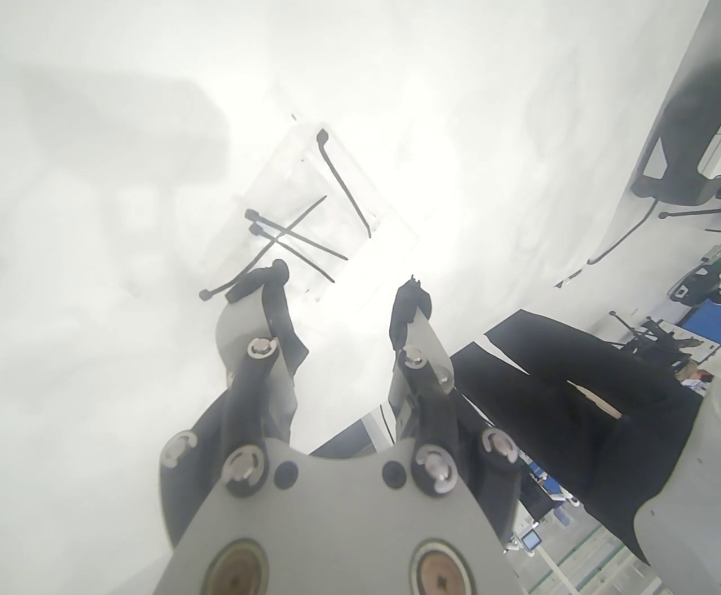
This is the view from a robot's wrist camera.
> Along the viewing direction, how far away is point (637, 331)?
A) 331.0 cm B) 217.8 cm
A
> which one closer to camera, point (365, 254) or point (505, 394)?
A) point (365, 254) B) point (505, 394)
A
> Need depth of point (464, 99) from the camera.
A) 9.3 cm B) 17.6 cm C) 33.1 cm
B
